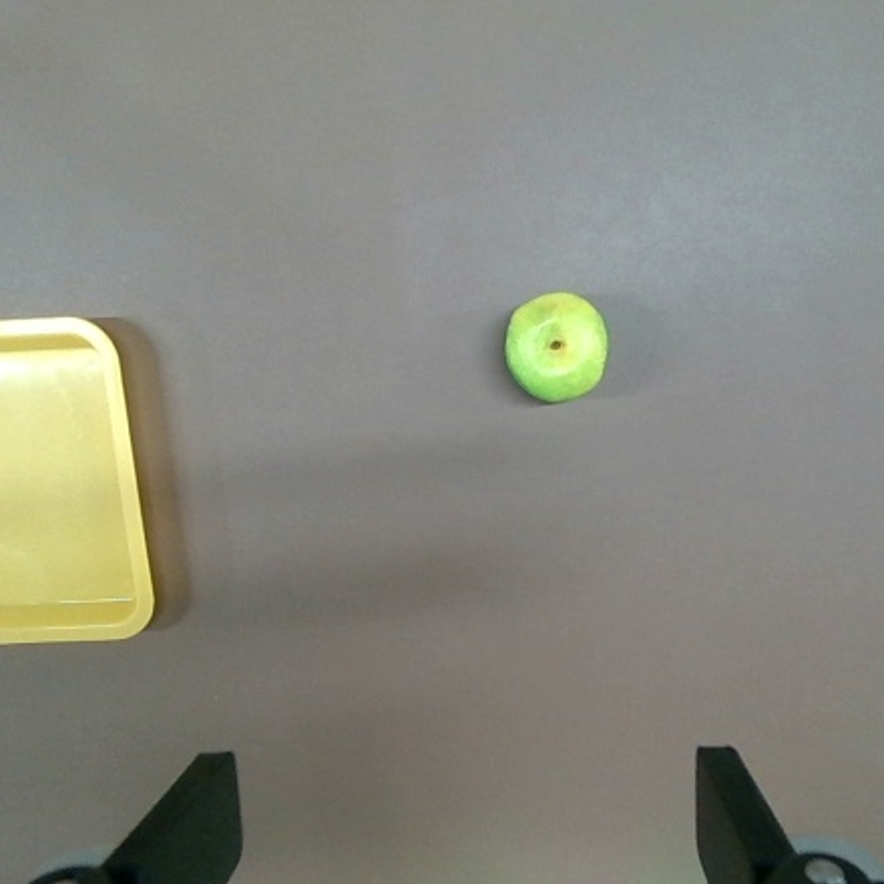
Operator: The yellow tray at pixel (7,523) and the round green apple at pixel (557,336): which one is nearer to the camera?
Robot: round green apple
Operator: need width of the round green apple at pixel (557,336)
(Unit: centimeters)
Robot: 7.3
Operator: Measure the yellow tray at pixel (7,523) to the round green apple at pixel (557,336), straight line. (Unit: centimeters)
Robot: 49.2
